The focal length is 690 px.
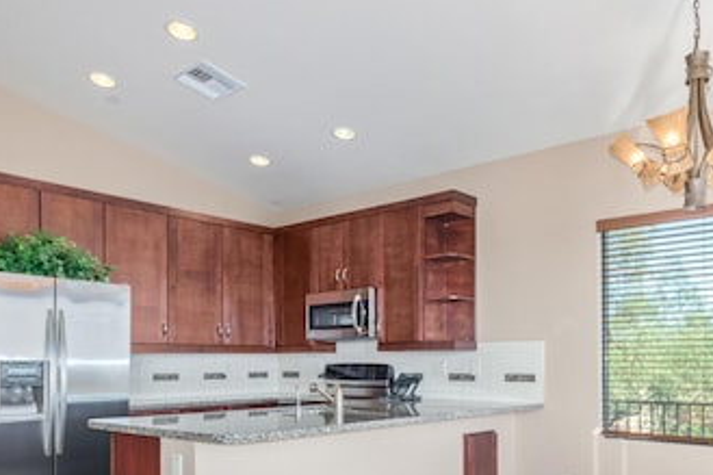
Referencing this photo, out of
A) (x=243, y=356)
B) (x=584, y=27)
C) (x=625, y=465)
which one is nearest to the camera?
(x=584, y=27)

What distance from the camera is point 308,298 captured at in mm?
5785

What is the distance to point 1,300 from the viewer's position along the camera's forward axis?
4087 mm

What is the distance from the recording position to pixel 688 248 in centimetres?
421

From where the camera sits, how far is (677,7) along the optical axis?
3.30 metres

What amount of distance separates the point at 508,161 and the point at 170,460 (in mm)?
3247

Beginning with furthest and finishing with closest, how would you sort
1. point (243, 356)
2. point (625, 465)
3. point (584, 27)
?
1. point (243, 356)
2. point (625, 465)
3. point (584, 27)

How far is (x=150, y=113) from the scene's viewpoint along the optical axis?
16.7ft

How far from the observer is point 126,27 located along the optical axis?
405 cm

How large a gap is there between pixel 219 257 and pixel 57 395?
2028 mm

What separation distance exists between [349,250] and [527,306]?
153cm

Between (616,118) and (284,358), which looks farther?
(284,358)

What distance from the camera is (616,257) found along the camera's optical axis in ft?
14.7

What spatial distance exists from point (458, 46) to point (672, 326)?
215cm

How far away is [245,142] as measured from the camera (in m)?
5.38

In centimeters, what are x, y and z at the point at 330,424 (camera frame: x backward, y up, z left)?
(-329, -92, 13)

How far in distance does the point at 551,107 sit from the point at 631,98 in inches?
18.7

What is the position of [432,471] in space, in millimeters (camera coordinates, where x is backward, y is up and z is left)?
(-3976, -1412, -458)

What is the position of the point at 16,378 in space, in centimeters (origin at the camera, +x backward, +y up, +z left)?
(-412, -86, 206)

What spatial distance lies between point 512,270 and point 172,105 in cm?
266

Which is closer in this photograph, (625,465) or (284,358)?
(625,465)

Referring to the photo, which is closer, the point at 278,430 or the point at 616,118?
the point at 278,430

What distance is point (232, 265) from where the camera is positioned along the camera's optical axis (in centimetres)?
605
